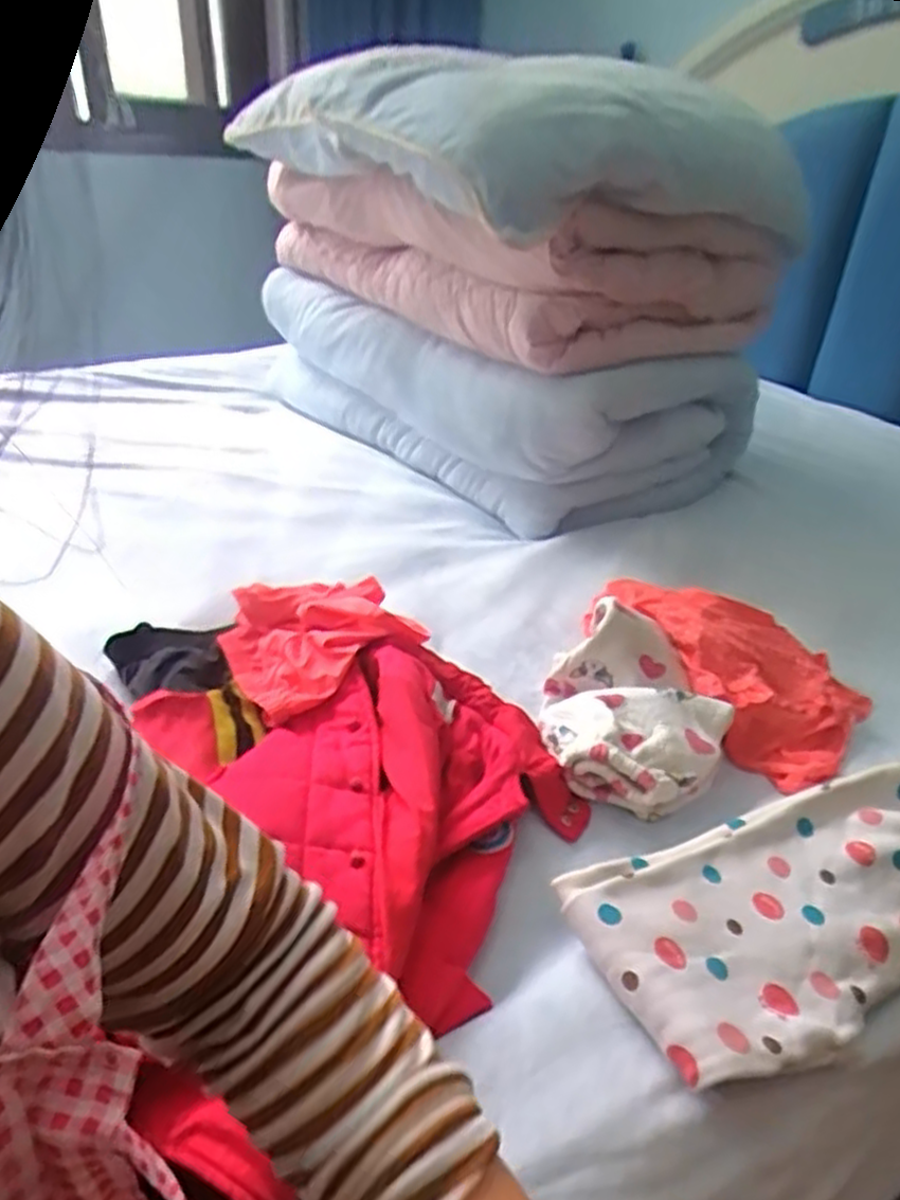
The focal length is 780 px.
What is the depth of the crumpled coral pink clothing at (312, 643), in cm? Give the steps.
Endpoints: (230, 673), (381, 586)
Real size ≈ 18.4 cm
Apparent size = √((381 - 230)² + (673 - 586)²) = 174 px
Distance from the camera = focal length · real size / apparent size = 780 · 18.4 / 174 = 82.5 cm
